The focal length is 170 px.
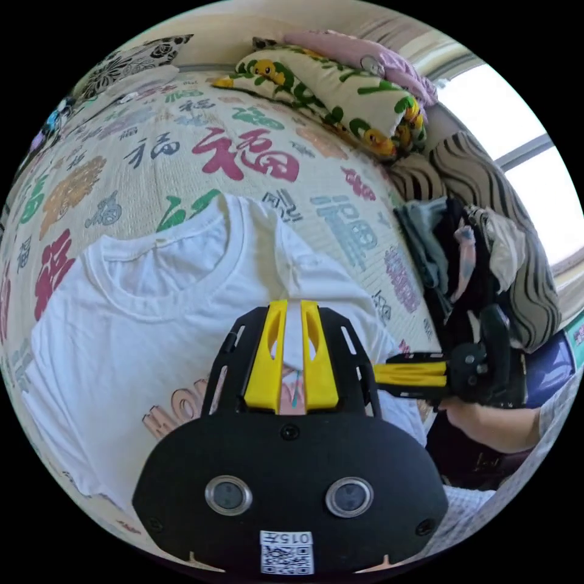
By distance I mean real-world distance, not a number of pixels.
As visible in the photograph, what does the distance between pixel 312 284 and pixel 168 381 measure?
179mm

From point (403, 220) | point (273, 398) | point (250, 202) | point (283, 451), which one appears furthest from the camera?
point (403, 220)

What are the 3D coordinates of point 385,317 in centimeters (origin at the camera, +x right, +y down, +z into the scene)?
(15.7, 3.1, 26.7)

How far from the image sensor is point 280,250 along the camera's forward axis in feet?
0.638

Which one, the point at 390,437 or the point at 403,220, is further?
the point at 403,220

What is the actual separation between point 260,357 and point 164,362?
11.4 cm

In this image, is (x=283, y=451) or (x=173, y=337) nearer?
(x=283, y=451)

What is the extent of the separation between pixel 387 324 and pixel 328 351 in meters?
0.233

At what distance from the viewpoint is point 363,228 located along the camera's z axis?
302 mm

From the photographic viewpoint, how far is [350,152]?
425 mm

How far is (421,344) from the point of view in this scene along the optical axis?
314 mm

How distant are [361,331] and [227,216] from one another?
0.223 m

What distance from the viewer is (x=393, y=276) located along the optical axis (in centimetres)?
31.0

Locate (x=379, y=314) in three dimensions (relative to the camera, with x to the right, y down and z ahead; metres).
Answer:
(0.142, 0.026, 0.261)

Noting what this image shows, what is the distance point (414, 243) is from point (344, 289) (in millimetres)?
340

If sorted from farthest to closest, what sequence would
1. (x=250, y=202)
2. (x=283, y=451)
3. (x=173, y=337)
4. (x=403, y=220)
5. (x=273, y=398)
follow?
(x=403, y=220) > (x=250, y=202) > (x=173, y=337) > (x=273, y=398) > (x=283, y=451)

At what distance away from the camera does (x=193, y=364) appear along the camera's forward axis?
0.134 m

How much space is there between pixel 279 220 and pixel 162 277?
15.2 cm

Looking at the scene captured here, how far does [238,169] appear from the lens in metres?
0.208

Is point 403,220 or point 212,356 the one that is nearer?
point 212,356

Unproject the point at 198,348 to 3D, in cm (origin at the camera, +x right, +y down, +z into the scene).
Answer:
(-8.8, 4.6, 13.8)

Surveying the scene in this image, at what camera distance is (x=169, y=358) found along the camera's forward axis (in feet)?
0.410

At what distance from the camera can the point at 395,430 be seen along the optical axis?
0.141ft
